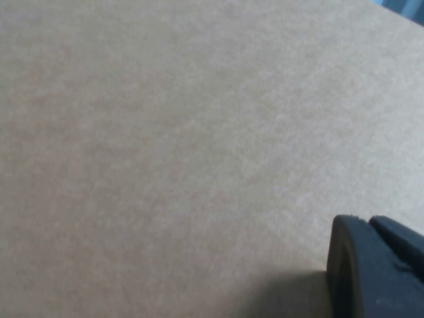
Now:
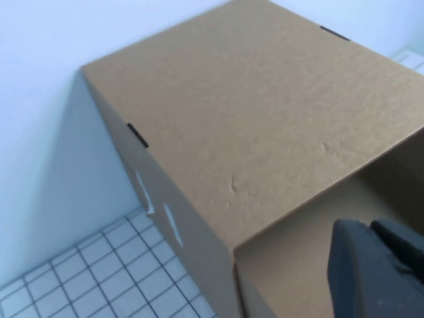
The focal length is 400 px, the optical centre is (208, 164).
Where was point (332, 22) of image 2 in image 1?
out of view
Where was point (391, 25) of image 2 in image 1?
out of view
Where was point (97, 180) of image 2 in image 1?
out of view
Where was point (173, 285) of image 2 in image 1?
out of view
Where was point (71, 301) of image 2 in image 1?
out of view
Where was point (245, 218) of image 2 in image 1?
out of view
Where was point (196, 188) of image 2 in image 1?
out of view
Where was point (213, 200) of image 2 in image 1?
out of view
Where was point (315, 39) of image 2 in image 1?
out of view
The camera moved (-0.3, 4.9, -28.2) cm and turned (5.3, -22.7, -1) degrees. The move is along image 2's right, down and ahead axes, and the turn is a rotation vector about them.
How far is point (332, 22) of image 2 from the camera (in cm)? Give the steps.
Match in image 1: out of view, so can't triangulate
Depth by eye ≈ 69.4 cm
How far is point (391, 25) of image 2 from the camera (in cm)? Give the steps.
Match in image 1: out of view, so can't triangulate
Depth by eye ≈ 78.9 cm
